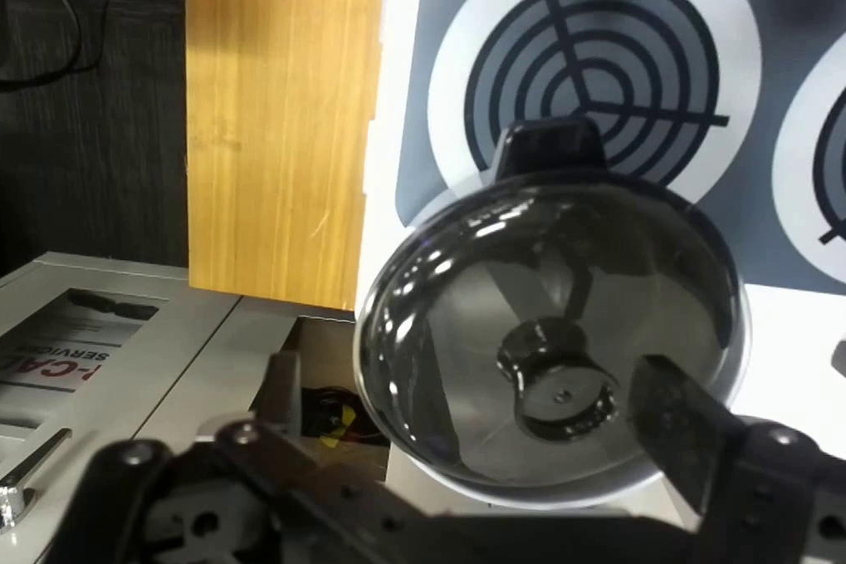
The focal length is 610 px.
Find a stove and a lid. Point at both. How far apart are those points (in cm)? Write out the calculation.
Stove: pixel (729, 88), depth ≈ 21.9 cm
Lid: pixel (563, 277), depth ≈ 17.2 cm
Gap across the image ≈ 10.3 cm
Depth gap = 21.9 - 17.2 = 4.7 cm
Straight-line distance = √(gap across the image² + depth gap²) = √(10.3² + 4.7²) = 11.3 cm
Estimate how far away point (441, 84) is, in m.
0.23
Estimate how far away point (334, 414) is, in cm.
106.8
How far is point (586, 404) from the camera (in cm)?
17.7
